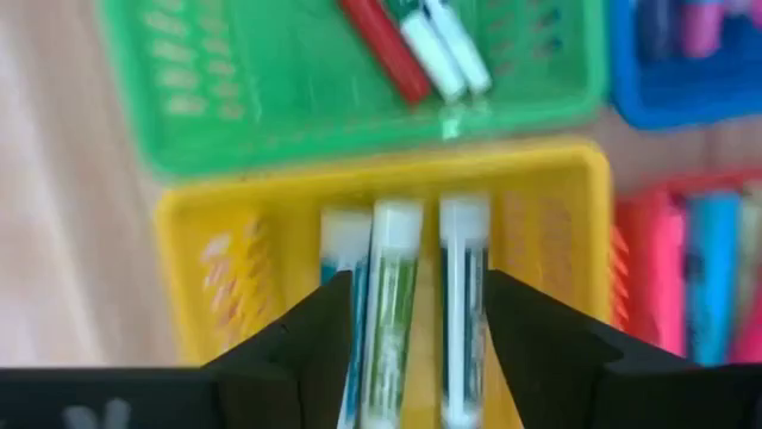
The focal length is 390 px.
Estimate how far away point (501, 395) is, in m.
0.156
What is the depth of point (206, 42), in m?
0.124
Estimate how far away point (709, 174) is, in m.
0.143
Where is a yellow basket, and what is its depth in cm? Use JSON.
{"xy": [548, 257], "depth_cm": 12.3}
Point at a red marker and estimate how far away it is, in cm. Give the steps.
Position in the image: (381, 48)
Endpoints: (372, 55), (402, 37)
Span in pixels = sqrt((402 - 372)^2 + (55 - 37)^2) = 35 px
Physical span ≈ 1.2 cm
Distance from the camera = focal length * physical span / span in pixels = 390 * 1.2 / 35 = 13.4 cm
